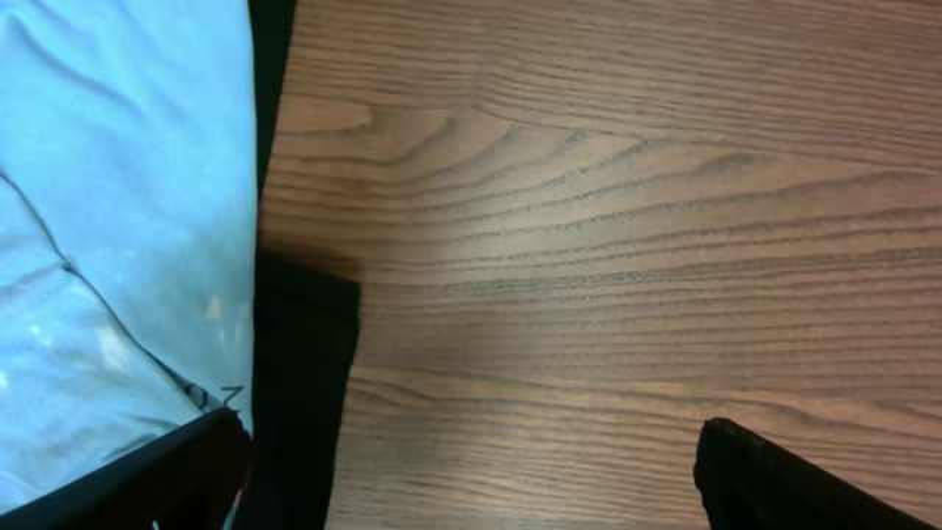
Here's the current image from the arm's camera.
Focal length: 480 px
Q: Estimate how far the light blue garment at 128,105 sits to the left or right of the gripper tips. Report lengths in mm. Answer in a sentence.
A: For the fingers to line up with the light blue garment at 128,105, the hand should shift 148 mm to the left.
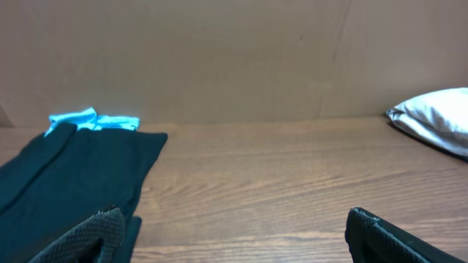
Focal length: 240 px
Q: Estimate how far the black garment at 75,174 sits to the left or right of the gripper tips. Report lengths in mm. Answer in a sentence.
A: For the fingers to line up with the black garment at 75,174, the hand should shift 289 mm to the left.
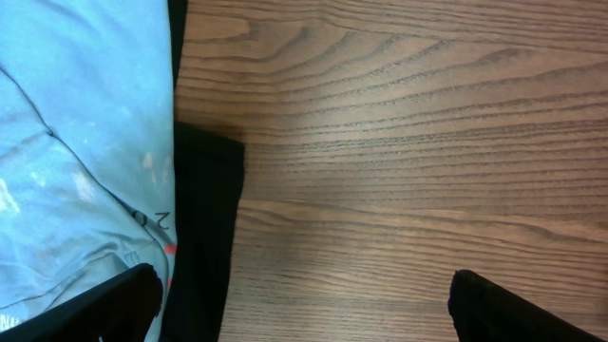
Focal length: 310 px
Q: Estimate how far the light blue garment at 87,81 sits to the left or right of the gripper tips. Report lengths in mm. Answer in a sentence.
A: For the fingers to line up with the light blue garment at 87,81, the hand should shift 138 mm to the left.
